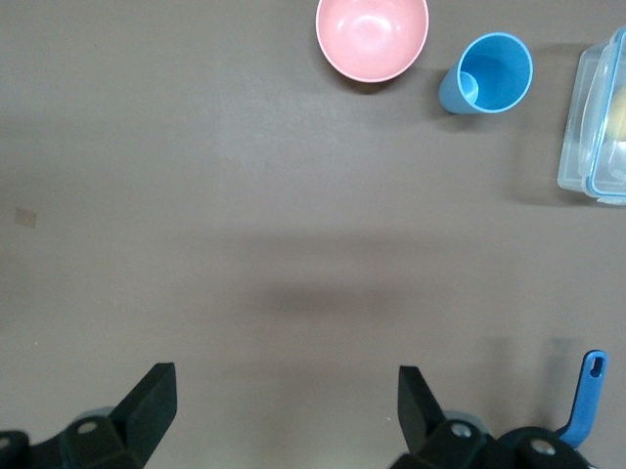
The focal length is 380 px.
The camera is separated from the spot at pixel (299, 258) by 55 cm.
The spot at pixel (595, 99) is at a depth of 47 cm.
Measured in 3D, the distance from the spot at pixel (393, 426) to the spot at pixel (176, 149) is 53 cm.
The distance between the lens and the spot at pixel (377, 331) is 57 cm.
